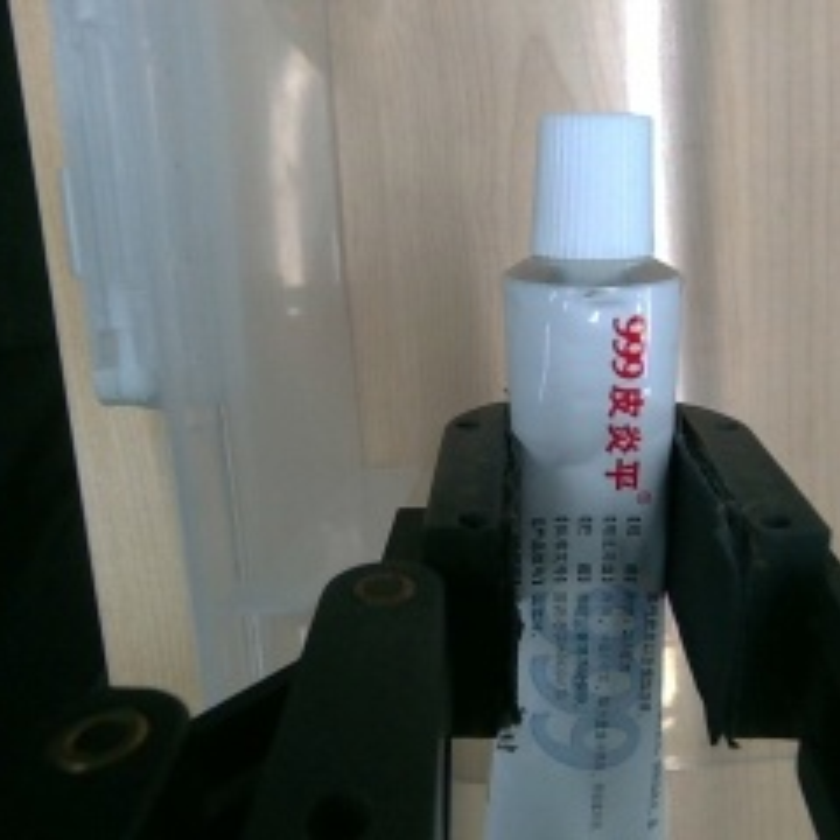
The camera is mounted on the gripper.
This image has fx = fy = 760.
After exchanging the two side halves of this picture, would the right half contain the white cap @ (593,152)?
No
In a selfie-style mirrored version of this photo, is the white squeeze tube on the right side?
No
